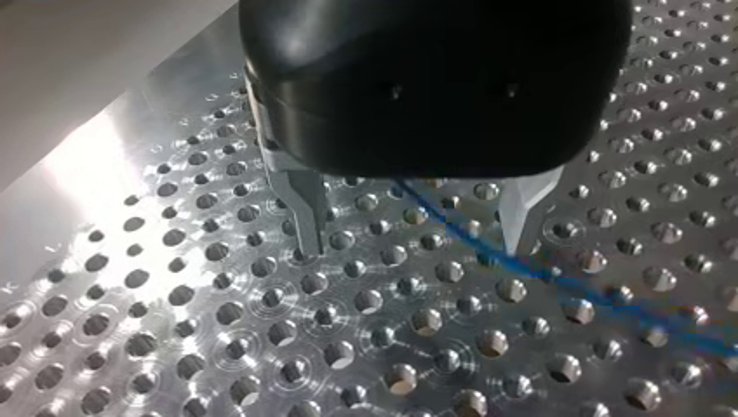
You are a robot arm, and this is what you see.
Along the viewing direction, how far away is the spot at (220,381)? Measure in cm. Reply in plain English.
Seen from the camera, the spot at (220,381) lies at a depth of 15.6 cm.
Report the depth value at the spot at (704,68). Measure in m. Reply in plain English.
Measured from the camera, the spot at (704,68) is 0.230 m away.
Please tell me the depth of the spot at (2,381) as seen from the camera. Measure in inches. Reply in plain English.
From the viewpoint of this photo, the spot at (2,381) is 6.5 in away.
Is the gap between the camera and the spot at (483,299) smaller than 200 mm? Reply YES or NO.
YES
